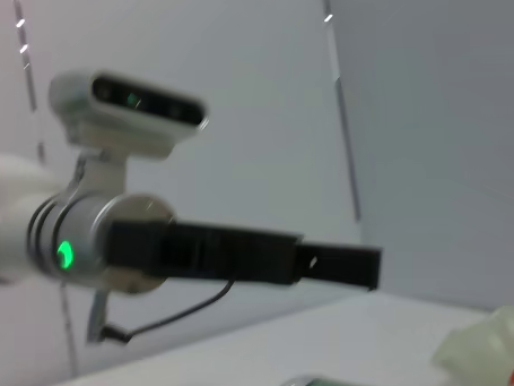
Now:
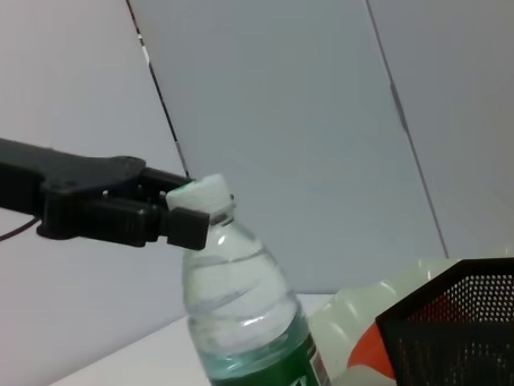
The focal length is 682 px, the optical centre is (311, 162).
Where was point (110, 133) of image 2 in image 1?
[285, 118]
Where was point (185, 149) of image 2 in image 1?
[351, 144]
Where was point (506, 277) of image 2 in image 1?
out of view
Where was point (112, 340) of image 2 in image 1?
[259, 310]
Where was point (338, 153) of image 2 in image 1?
[511, 170]
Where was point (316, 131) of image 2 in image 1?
[492, 145]
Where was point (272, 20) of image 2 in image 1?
[465, 30]
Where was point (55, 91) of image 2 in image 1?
[245, 72]
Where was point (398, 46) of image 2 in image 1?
out of view
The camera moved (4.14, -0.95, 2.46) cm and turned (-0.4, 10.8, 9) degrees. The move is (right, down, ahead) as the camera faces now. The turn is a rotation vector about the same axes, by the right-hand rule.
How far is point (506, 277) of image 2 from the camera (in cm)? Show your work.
In image 1: out of view, so can't triangulate
Depth ≈ 33.6 cm
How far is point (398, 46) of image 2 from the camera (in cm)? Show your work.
In image 1: out of view, so can't triangulate
Depth ≈ 62.2 cm
